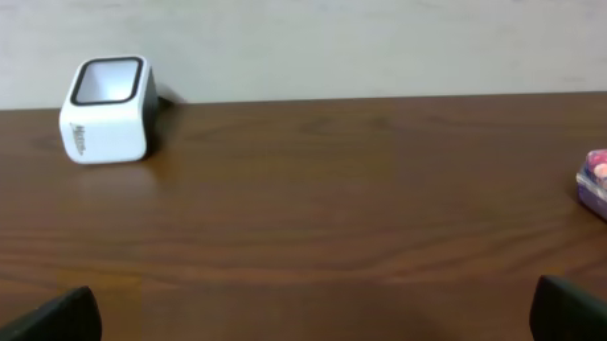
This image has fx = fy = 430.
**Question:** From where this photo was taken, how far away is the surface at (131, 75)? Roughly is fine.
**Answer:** 0.48 m

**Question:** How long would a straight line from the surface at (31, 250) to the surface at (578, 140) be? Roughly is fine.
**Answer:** 0.57 m

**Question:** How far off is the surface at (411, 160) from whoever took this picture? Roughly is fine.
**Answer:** 0.46 m

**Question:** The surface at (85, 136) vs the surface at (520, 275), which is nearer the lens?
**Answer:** the surface at (520, 275)

